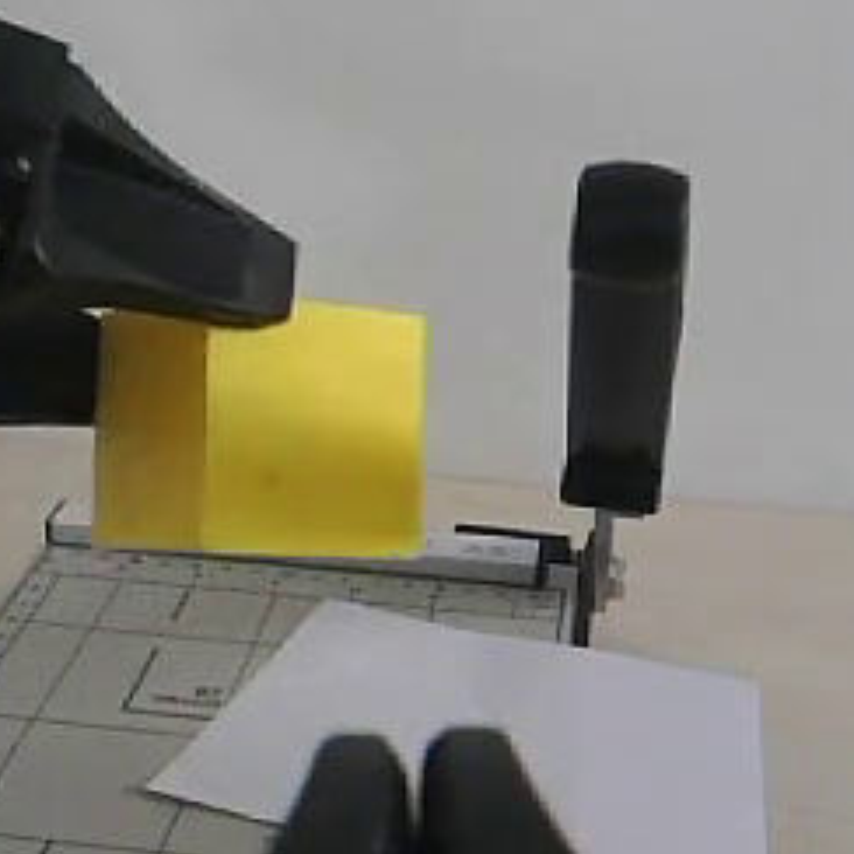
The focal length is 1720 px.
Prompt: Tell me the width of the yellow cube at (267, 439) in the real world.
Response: Width-wise, the yellow cube at (267, 439) comes in at 46 millimetres.

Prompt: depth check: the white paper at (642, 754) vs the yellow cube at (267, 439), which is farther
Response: Of the pair the white paper at (642, 754) and the yellow cube at (267, 439), the one farther out is the white paper.

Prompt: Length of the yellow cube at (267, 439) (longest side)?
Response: Based on the photo, the length of the yellow cube at (267, 439) is estimated at 70 millimetres.

